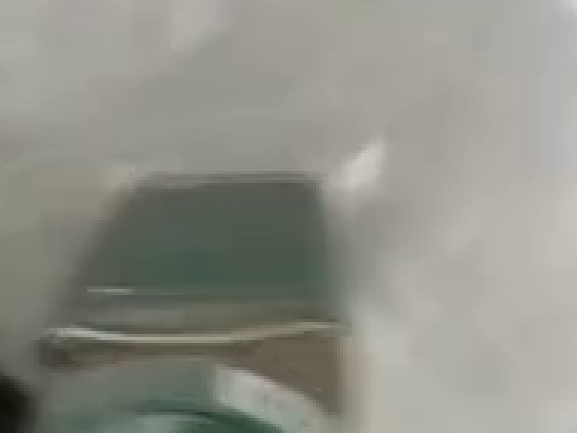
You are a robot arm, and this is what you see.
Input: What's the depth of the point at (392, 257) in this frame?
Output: Looks like 208 mm.
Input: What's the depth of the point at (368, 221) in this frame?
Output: Looks like 206 mm.
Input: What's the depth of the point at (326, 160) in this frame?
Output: Looks like 202 mm.
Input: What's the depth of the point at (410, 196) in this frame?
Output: Looks like 205 mm.
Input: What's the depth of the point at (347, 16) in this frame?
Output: Looks like 195 mm.
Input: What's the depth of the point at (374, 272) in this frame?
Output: Looks like 209 mm.
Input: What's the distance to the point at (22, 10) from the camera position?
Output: Somewhere near 192 mm.
